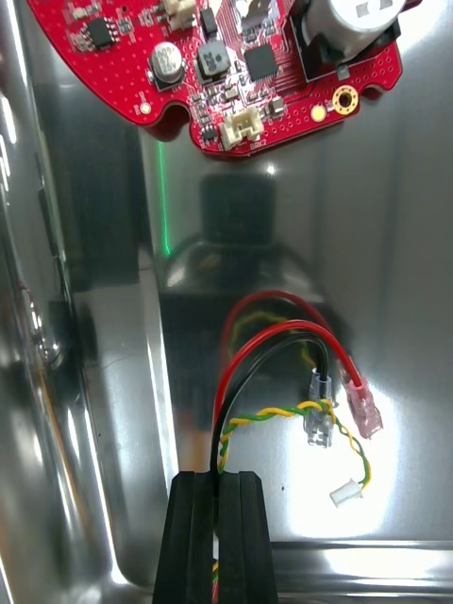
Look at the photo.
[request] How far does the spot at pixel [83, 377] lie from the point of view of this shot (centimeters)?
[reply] About 12.0 centimeters.
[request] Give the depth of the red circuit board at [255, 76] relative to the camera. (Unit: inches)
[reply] About 3.2 inches.
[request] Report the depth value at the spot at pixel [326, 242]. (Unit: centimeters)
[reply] About 10.3 centimeters.
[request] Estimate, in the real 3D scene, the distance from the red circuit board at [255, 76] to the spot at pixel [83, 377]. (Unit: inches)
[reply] About 3.9 inches.
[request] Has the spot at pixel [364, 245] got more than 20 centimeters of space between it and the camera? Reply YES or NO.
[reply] NO.
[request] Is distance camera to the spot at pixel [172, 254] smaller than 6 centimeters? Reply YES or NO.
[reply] NO.
